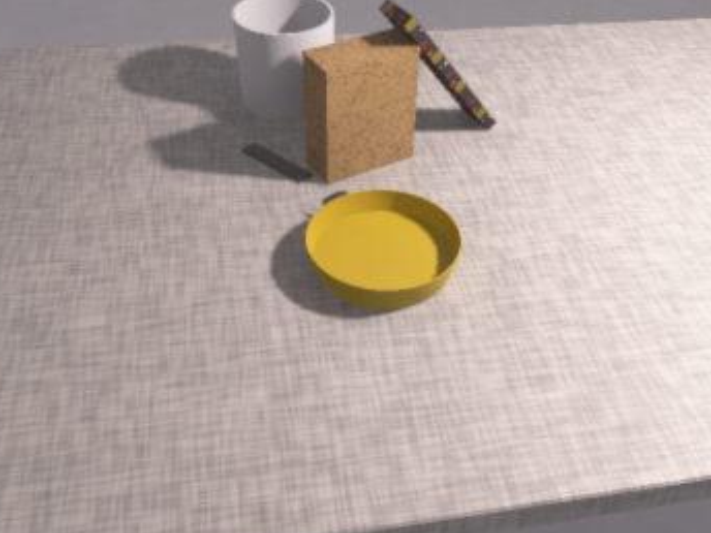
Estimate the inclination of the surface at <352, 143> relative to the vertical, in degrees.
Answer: 0
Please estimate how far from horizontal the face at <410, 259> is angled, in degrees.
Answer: 0
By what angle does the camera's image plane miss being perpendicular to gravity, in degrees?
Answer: 48
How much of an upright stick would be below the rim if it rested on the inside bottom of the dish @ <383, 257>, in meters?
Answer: 0.02
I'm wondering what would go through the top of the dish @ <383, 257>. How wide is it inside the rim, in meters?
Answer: 0.13
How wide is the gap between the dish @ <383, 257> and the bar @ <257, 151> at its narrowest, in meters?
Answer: 0.07
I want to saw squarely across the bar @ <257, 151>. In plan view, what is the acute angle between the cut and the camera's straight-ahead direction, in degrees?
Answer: 41
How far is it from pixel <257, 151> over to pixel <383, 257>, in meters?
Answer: 0.20
